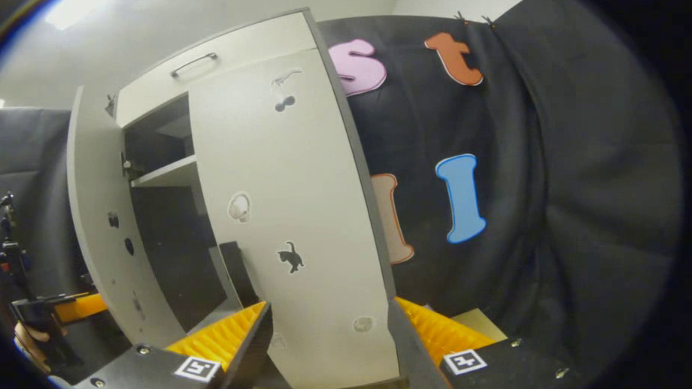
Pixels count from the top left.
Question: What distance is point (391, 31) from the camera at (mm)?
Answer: 682

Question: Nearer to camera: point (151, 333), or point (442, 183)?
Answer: point (151, 333)

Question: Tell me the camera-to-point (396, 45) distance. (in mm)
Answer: 678

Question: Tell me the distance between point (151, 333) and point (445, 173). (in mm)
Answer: 888

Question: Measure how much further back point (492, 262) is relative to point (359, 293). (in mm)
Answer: 334

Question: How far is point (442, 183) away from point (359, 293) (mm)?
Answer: 472

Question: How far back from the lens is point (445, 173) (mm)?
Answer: 684

